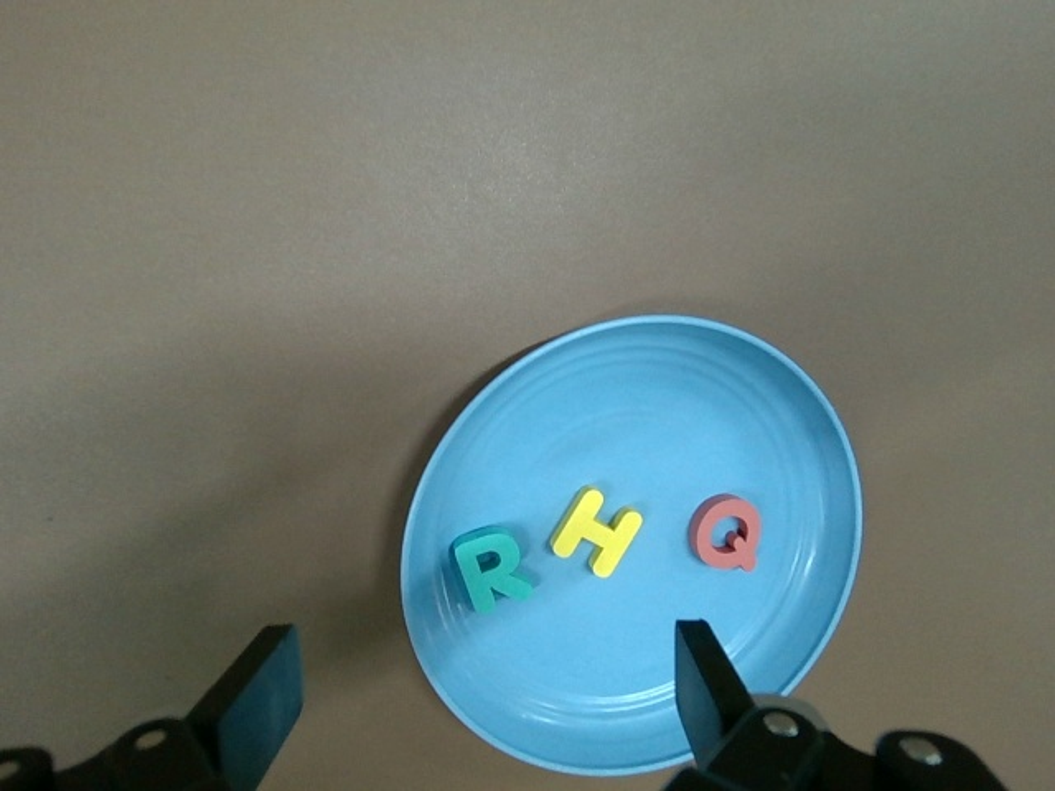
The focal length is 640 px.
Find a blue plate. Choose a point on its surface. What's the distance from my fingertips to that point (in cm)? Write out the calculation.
Where the fingertips would meet: at (488, 630), depth ≈ 16.4 cm
Blue plate: at (693, 412), depth ≈ 27.3 cm
Ahead = object depth − fingertip depth = 27.3 − 16.4 = 10.9 cm
Right of the fingertips ≈ 8.0 cm
Down from the fingertips ≈ -5.4 cm
Straight-line distance = √(ahead² + right² + down²) = √(10.9² + 8.0² + (-5.4)²) = 14.6 cm
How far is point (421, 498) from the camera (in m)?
0.233
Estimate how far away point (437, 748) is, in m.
0.280
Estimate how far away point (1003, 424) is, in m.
0.314
